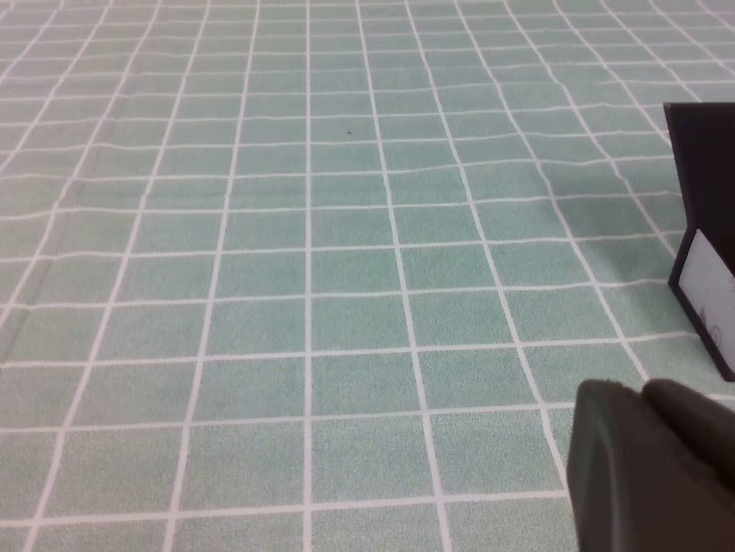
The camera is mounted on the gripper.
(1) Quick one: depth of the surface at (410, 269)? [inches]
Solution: 14.2 in
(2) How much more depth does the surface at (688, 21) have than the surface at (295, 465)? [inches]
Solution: 14.6 in
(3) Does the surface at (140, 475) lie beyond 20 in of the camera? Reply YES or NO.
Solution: NO
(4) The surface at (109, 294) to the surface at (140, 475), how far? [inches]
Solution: 4.5 in
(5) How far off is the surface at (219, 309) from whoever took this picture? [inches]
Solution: 13.3 in
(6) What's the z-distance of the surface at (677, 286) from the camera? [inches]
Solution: 13.4 in
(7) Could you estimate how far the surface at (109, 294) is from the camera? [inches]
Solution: 13.6 in
